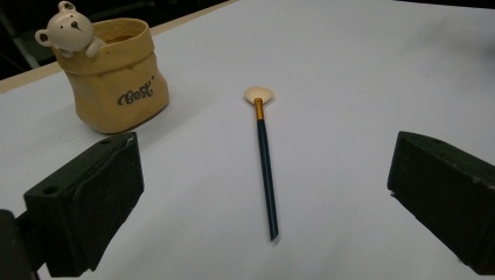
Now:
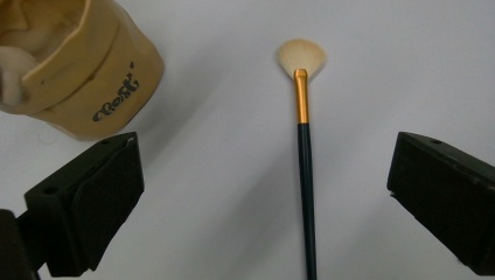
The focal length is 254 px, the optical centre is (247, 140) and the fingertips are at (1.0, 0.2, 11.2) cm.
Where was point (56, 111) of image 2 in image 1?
[102, 79]
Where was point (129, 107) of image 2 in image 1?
[141, 108]
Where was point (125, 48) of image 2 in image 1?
[152, 65]
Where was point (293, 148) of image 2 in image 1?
[255, 147]
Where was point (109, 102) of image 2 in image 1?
[132, 91]
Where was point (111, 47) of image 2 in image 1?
[146, 57]
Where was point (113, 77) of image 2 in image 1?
[141, 76]
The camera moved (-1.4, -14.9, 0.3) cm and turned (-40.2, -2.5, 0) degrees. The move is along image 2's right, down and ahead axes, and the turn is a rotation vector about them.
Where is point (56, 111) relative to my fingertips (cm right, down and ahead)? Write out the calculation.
In image 1: (102, 79)
Lens distortion: small
Without the rotation = (102, 79) rotated by (40.2, 2.5, 0) degrees = (32, -197)
Disparity in y = -197 - 111 = -308 px
Pixels from centre = -197 - 140 = -337 px
Depth = (focal length * move down - pixels from centre * move ahead) / disparity = (254 * (-14.9) - (-337) * 0.3) / (-308) = (-3784.6 - (-101.1)) / (-308) = -3683.5 / (-308) = 12.0 cm
Right of the camera = (x - centre x) * depth / focal length = (56 - 247) * 12.0 / 254 = -9.0 cm
Down from the camera = (y - centre y) * depth / focal length = (111 - 140) * 12.0 / 254 = -1.4 cm
From the fingertips = (right, down, depth) - fingertips = (-9.0, -1.4, 12.0) - (1.0, 0.2, 11.2) = (-10.0, -1.6, 0.8) cm
Is that point where the fingertips would close? no
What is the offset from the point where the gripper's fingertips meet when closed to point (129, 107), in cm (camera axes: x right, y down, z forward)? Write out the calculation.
In image 1: (141, 108)
Lens distortion: small
Without the rotation = (141, 108) rotated by (40.2, 2.5, 0) degrees = (109, -132)
Disparity in y = -132 - 107 = -239 px
Pixels from centre = -132 - 140 = -272 px
Depth = (focal length * move down - pixels from centre * move ahead) / disparity = (254 * (-14.9) - (-272) * 0.3) / (-239) = (-3784.6 - (-81.6)) / (-239) = -3703 / (-239) = 15.5 cm
Right of the camera = (x - centre x) * depth / focal length = (129 - 247) * 15.5 / 254 = -7.2 cm
Down from the camera = (y - centre y) * depth / focal length = (107 - 140) * 15.5 / 254 = -2.0 cm
From the fingertips = (right, down, depth) - fingertips = (-7.2, -2.0, 15.5) - (1.0, 0.2, 11.2) = (-8.2, -2.2, 4.3) cm
Is that point where the fingertips would close? no
